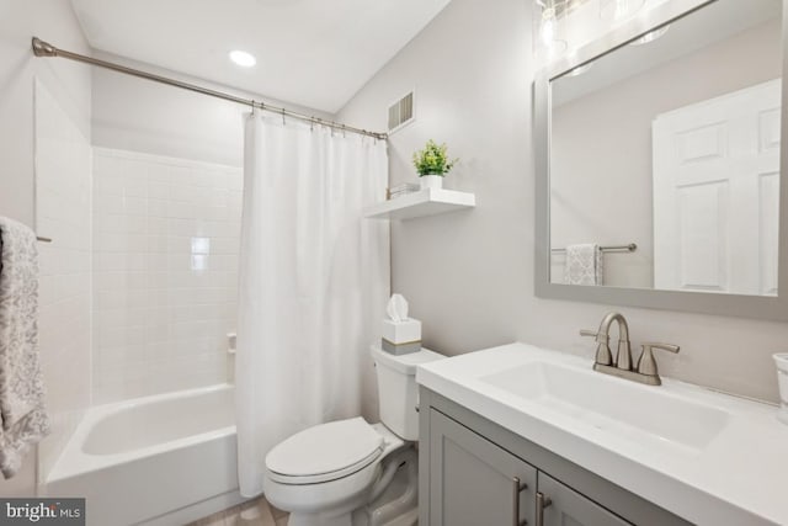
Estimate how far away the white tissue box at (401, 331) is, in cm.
153.4
